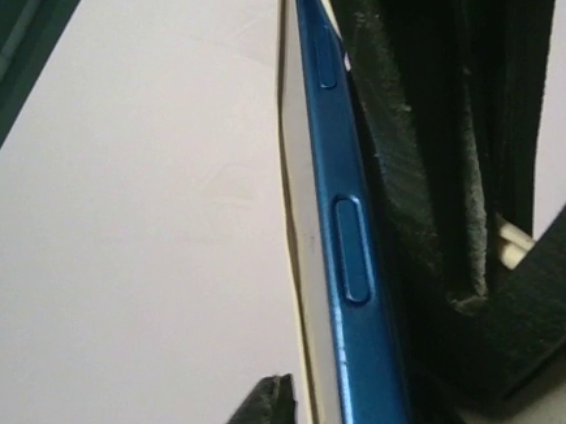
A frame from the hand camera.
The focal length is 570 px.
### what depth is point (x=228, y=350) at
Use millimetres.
533 millimetres

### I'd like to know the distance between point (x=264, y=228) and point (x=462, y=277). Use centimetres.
45.1 centimetres

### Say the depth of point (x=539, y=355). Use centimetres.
6.7 centimetres

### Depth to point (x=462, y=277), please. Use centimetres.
8.1 centimetres

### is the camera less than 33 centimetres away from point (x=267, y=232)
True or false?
False

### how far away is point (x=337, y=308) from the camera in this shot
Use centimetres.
7.8 centimetres

